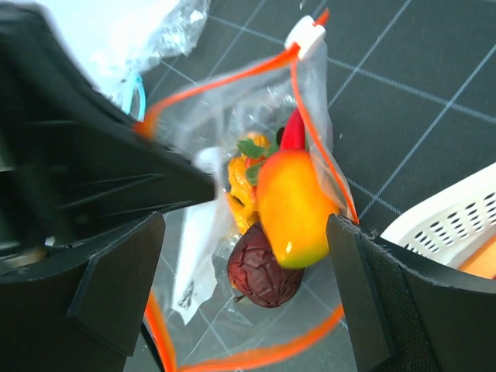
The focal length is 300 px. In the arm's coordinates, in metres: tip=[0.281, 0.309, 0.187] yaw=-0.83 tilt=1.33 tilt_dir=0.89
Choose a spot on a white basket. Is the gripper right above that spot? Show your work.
White basket: pixel (450, 225)
Going straight down, the gripper lands at: (287, 243)
Gap right in the image ≈ 0.092 m
Gap up in the image ≈ 0.013 m
Image right, in the arm's axes = (cos(yaw), sin(yaw)) = (cos(-0.83), sin(-0.83)) = (0.675, -0.738)
Image up, in the arm's axes = (-sin(yaw), cos(yaw)) = (0.738, 0.675)
Move = gap right × image right + gap up × image up = 0.092 × (0.675, -0.738) + 0.013 × (0.738, 0.675) = (0.072, -0.059) m
Target = tip + move = (0.281, 0.309) + (0.072, -0.059) = (0.353, 0.250) m
Distance to move = √(0.072² + (-0.059)²) = 0.093 m
Lined up (within 0.02 m)? 0.093 ≥ 0.02, so no
